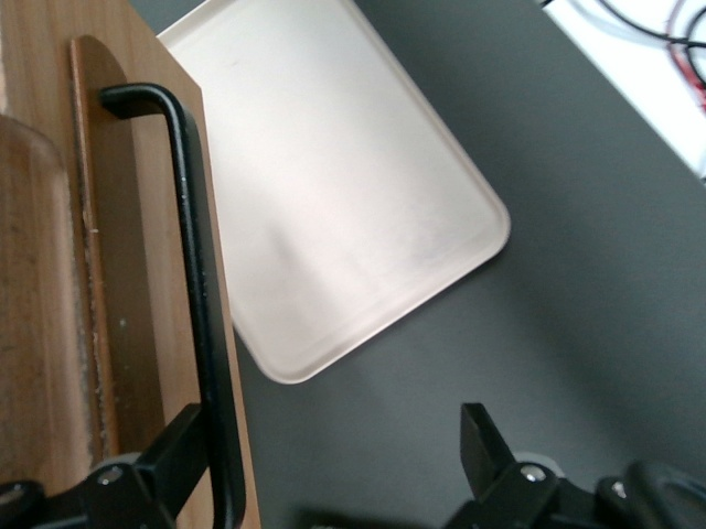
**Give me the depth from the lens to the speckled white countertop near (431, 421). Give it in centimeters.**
Not in this picture

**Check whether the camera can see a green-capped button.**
No

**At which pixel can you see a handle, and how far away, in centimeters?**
(200, 277), 14.1 cm

